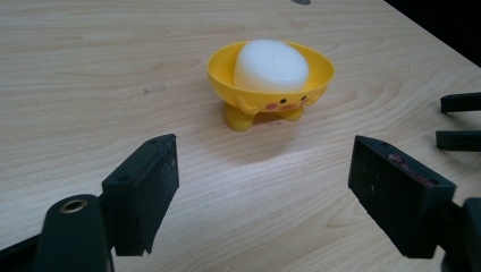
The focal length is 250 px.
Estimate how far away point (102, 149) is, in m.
0.198
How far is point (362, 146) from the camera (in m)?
0.089
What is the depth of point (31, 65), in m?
0.235
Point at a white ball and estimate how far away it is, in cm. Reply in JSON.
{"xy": [271, 70], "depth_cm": 20.3}
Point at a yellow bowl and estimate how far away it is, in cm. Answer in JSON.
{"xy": [247, 102], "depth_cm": 20.2}
